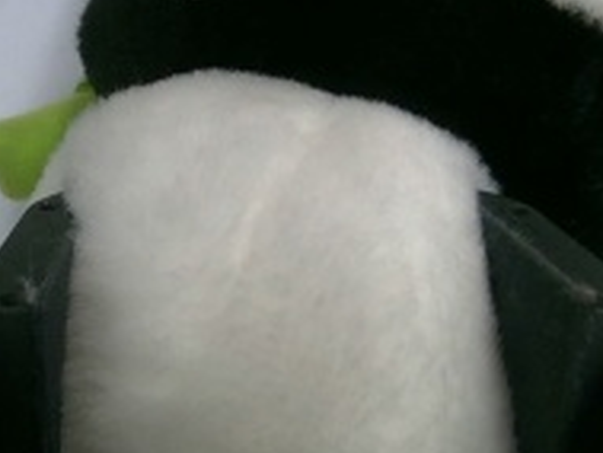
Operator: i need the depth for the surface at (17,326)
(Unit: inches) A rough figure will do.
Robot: 3
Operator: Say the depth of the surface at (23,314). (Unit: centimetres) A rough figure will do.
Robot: 7
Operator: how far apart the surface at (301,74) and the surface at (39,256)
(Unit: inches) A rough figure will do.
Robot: 2
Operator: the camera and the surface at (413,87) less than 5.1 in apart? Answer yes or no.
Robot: Yes
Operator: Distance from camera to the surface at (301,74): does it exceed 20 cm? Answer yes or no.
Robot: No
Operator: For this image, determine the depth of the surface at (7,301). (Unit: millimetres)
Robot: 71
